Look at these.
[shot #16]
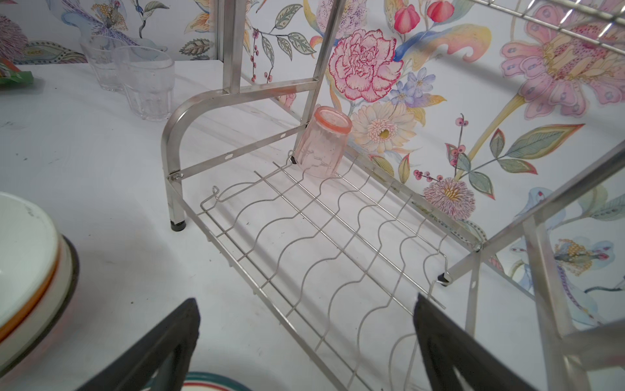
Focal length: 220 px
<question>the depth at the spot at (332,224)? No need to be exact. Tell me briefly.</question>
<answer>0.35 m.</answer>
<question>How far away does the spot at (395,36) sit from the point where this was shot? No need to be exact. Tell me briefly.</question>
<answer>Somewhere near 0.41 m.</answer>
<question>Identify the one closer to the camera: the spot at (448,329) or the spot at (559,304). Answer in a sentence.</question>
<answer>The spot at (448,329) is in front.</answer>
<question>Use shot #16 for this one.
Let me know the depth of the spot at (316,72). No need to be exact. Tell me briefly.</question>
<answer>Roughly 0.33 m from the viewpoint.</answer>
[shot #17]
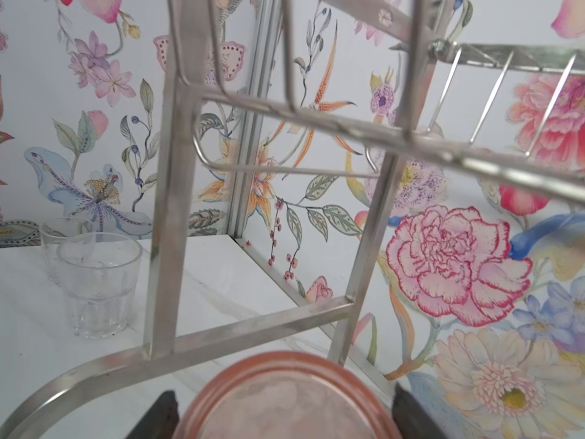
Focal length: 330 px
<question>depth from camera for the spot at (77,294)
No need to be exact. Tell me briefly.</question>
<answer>0.34 m, roughly.</answer>
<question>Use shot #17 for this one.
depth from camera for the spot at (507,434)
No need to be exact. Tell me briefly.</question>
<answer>Somewhere near 0.34 m.</answer>
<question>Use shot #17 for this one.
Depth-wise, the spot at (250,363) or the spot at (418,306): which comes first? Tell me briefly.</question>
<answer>The spot at (250,363).</answer>
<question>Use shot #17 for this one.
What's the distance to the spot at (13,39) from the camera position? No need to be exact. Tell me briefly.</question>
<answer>Close to 0.44 m.</answer>
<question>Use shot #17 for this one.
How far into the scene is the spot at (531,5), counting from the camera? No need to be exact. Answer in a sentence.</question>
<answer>I'd say 0.33 m.</answer>
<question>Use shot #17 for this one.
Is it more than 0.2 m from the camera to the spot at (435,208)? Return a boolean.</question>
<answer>true</answer>
